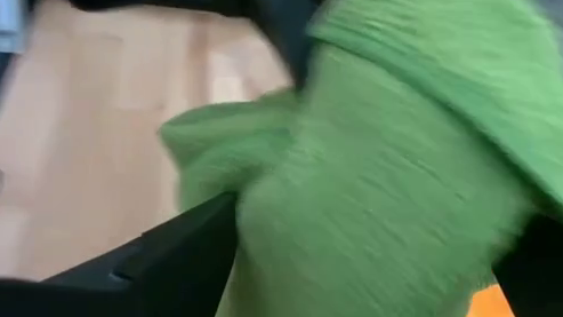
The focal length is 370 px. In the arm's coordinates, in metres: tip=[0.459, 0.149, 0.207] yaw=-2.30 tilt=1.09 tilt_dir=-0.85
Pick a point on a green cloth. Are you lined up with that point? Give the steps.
Green cloth: at (418, 152)
Going straight down, the gripper lands at: (363, 205)
Error right in the picture ~ -0.003 m
Error up in the picture ~ -0.013 m, after correcting for the viewing angle (in raw pixels, the point is above the landing spot)
Picture right, in the arm's axes = (cos(yaw), sin(yaw)) = (cos(-2.30), sin(-2.30)) = (-0.666, -0.746)
Picture up, in the arm's axes = (-sin(yaw), cos(yaw)) = (0.746, -0.666)
Move = error right * picture right + error up * picture up = -0.003 * (-0.666, -0.746) + (-0.013) * (0.746, -0.666) = (-0.008, 0.011) m
Target = tip + move = (0.459, 0.149) + (-0.008, 0.011) = (0.451, 0.160) m
Length of the move = sqrt((-0.008)**2 + 0.011**2) = 0.014 m
Lined up (within 0.02 m)? 0.014 < 0.02, so yes
